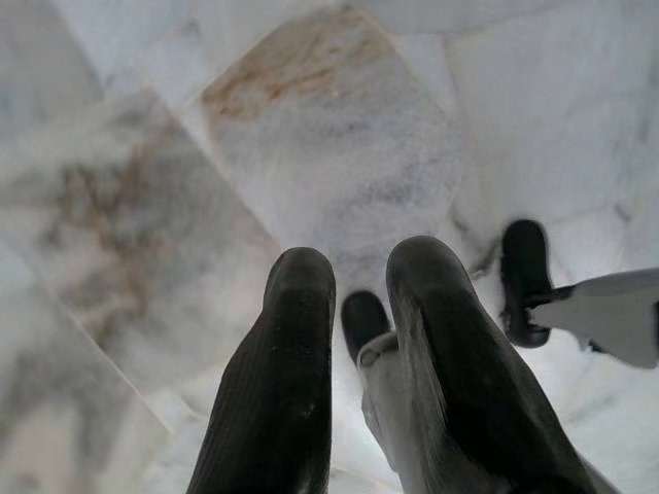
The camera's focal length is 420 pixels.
- the point at [353, 275] camera depth (m): 0.64
- the point at [99, 268] depth estimate (m): 0.63
- Euclidean distance the point at [83, 351] to the point at [353, 275] (m): 0.43
- d(the point at [532, 92], the point at [126, 37]) (m): 0.61
- the point at [83, 351] camera range (m): 0.63
